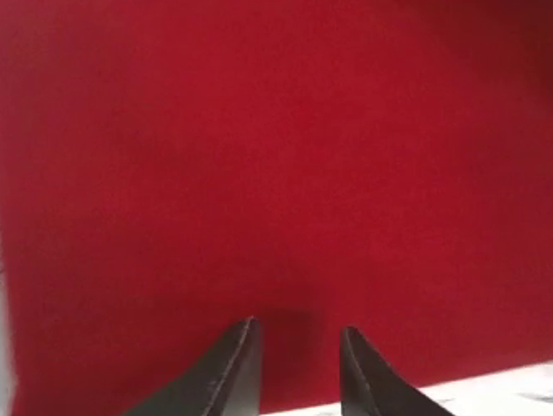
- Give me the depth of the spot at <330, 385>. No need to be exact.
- Around 18 cm
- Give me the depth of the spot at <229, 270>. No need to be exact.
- Around 17 cm
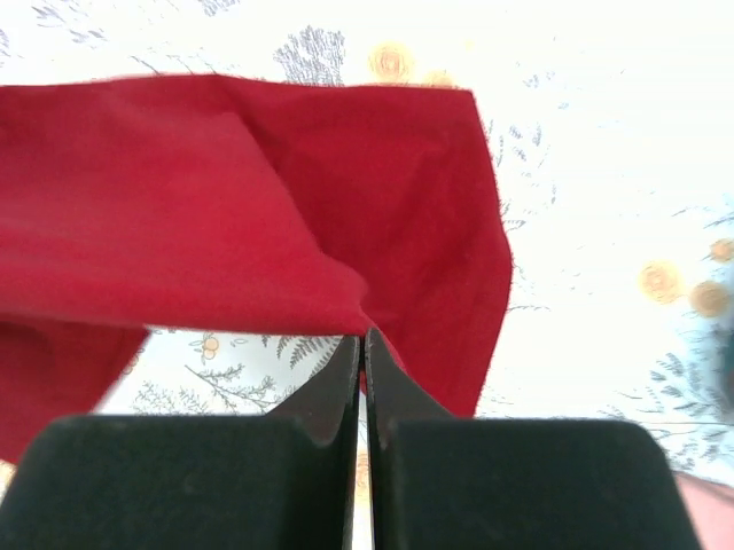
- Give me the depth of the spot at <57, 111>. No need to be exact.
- Around 31 cm
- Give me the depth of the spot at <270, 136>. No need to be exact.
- Around 32 cm
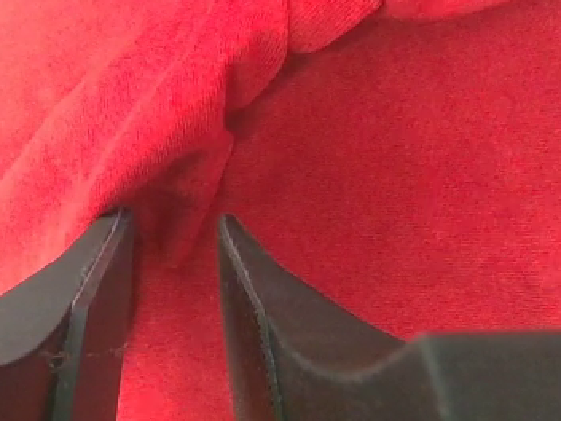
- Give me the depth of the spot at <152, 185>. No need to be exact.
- Around 15 cm
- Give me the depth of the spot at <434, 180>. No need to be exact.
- Around 14 cm
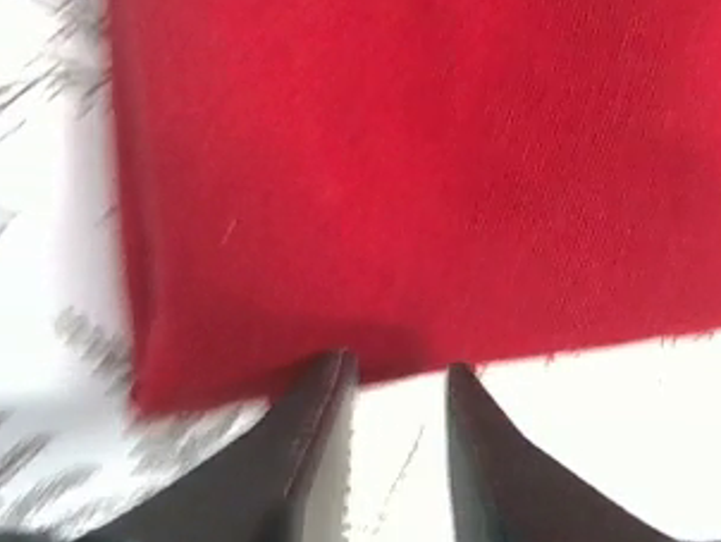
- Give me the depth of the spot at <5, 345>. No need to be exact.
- Around 14 cm
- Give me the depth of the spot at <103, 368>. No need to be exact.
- Around 15 cm
